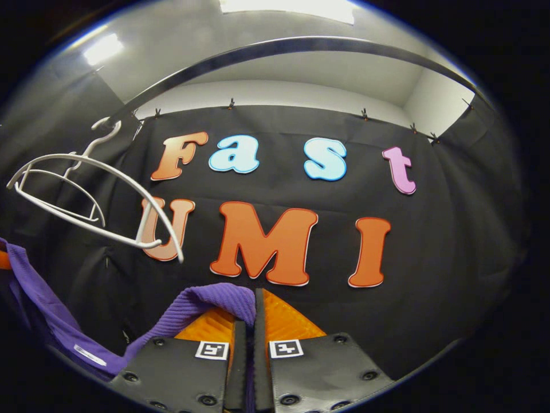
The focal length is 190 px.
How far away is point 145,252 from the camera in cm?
60.8

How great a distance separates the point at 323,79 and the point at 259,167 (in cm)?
175.1

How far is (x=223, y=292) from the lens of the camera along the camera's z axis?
3.94 inches

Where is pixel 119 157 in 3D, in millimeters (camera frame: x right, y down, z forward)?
(-832, -319, 701)

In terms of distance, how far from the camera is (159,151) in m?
0.76

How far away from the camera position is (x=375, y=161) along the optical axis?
2.542ft

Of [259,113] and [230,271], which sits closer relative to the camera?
[230,271]

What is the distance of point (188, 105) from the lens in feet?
4.55

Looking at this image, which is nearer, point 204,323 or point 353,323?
point 204,323

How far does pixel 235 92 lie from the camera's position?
4.863 ft

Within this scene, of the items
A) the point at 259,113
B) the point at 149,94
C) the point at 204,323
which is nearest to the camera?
the point at 204,323

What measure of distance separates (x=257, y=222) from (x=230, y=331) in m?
0.58

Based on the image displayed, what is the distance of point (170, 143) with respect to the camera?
77.6 cm

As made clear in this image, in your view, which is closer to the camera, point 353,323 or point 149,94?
point 149,94

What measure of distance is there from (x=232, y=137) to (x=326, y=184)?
1.626ft

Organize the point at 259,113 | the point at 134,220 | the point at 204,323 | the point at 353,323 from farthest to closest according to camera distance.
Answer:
the point at 259,113
the point at 134,220
the point at 353,323
the point at 204,323

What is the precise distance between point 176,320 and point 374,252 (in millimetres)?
708

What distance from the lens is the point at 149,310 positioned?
0.52 m

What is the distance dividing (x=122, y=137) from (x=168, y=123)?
0.30 metres

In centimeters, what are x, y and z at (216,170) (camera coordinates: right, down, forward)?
(-24.5, -17.7, 73.4)

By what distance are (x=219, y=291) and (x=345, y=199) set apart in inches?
26.47

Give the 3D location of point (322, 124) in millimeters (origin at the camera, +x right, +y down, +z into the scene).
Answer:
(262, -479, 847)

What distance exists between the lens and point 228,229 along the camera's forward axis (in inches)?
25.11
